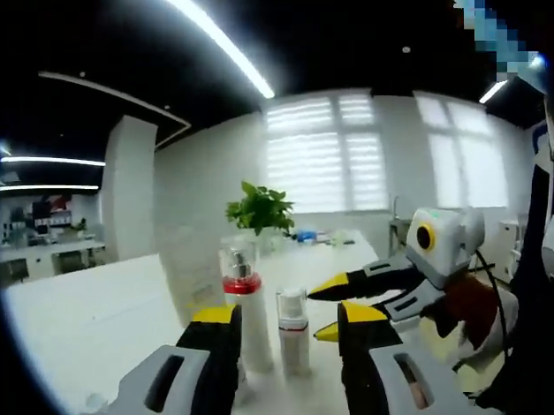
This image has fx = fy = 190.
**Question:** I'd like to know the distance between the tall pale tube at pixel (193, 275) and the potted green plant at pixel (260, 208). Measure in meters. A rough figure will do. Format: JSON
**Answer:** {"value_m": 0.8}

**Question:** Depth of the tall pale tube at pixel (193, 275) from the viewer? Measure in meters. A rough figure will do. Format: JSON
**Answer:** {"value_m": 0.1}

**Question:** In three-dimensional space, how far apart are the spot at pixel (142, 239) and the spot at pixel (194, 269)? Measure in meters. A rough figure will do. Format: JSON
**Answer:** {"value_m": 2.8}

**Question:** How far are the spot at pixel (198, 154) and the spot at pixel (279, 381) from each other? Measure in meters. A rough figure will do. Format: JSON
**Answer:** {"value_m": 3.3}

**Question:** Report the depth value at the potted green plant at pixel (260, 208). Measure in meters. A rough figure will do. Format: JSON
**Answer:** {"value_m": 0.9}

**Question:** Along the optical axis, what's the offset from the spot at pixel (279, 381) to the spot at pixel (226, 77)? Measure in meters. A rough figure will do. Format: JSON
**Answer:** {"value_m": 1.8}

**Question:** Quick one: depth of the spot at pixel (194, 269)? Measure in meters. A rough figure will do. Format: JSON
**Answer:** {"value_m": 0.1}

